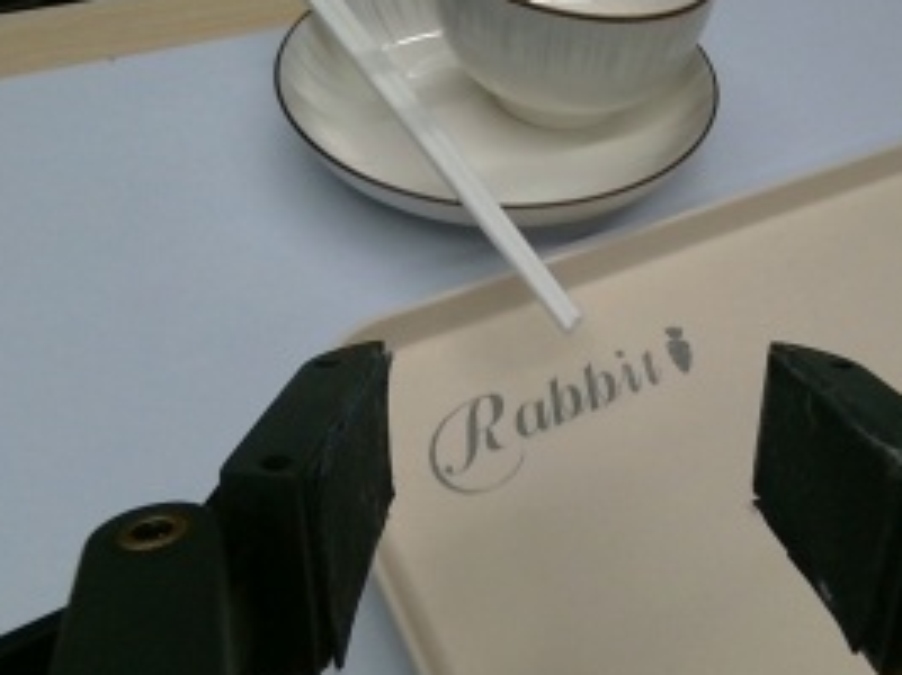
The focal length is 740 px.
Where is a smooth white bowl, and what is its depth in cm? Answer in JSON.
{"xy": [572, 55], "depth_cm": 26.1}
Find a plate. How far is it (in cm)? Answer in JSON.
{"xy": [562, 173], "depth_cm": 30.3}
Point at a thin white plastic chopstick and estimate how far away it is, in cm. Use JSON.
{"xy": [501, 224], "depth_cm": 23.9}
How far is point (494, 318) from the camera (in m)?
0.260
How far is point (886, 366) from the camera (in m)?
0.262
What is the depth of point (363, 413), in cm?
9.3
